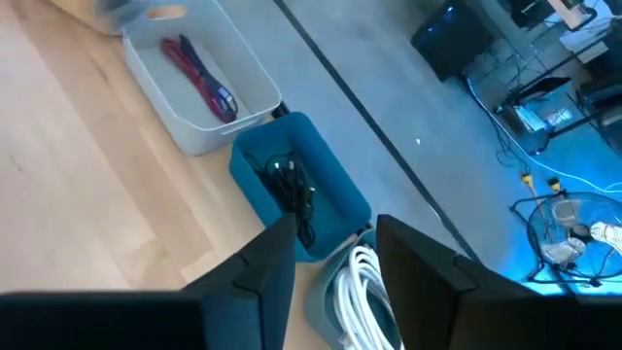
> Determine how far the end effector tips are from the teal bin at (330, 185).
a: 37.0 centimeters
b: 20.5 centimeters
a
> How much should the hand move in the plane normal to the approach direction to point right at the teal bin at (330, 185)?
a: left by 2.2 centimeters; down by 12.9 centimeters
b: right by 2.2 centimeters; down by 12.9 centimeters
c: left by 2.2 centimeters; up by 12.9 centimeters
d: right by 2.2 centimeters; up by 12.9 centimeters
b
